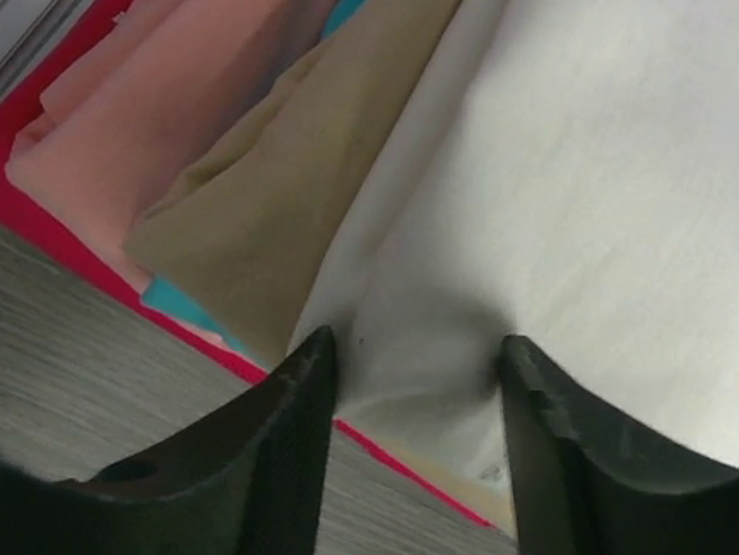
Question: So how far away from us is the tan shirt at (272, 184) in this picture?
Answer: 14.7 cm

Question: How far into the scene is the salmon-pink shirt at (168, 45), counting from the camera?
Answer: 17.0 cm

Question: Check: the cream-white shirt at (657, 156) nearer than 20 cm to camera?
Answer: Yep

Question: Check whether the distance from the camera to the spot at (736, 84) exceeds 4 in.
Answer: Yep

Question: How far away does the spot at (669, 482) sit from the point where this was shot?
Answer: 6.5 cm

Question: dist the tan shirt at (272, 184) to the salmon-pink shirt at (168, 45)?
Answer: 5.3 cm

